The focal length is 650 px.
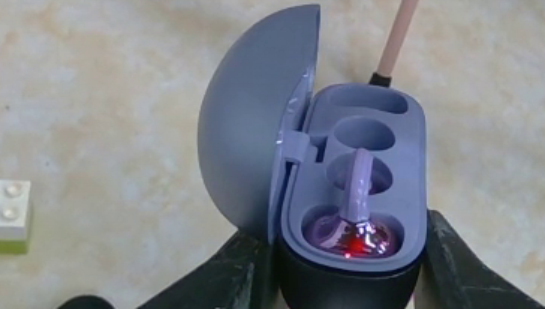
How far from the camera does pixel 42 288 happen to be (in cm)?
42.3

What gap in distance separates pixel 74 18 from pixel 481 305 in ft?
1.695

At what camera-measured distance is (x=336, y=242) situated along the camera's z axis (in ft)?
0.376

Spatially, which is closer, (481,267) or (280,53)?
(481,267)

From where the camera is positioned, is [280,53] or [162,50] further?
[162,50]

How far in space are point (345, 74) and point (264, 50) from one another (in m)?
0.471

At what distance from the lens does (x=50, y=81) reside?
0.510 meters

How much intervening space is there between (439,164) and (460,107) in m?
0.079

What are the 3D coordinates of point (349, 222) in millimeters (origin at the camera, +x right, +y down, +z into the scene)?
(14, 12, 116)

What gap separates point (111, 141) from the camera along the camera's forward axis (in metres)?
0.493

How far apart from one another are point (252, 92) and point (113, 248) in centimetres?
35.0

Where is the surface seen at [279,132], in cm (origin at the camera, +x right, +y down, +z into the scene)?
(0.2, -0.4, 11.8)

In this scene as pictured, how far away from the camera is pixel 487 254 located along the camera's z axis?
51.6 centimetres

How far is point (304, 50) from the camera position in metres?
0.128

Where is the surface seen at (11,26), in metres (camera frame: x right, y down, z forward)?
(-0.202, -0.101, 0.530)

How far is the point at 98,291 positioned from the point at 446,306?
366 millimetres

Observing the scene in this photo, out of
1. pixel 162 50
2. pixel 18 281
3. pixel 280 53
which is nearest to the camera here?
pixel 280 53

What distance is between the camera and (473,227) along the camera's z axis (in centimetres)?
52.7

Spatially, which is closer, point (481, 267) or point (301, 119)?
point (481, 267)

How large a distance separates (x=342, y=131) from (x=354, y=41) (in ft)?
1.622

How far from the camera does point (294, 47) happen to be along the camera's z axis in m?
0.128

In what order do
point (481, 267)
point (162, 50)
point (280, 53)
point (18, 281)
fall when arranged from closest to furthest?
point (481, 267) < point (280, 53) < point (18, 281) < point (162, 50)

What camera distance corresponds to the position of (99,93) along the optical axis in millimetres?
514
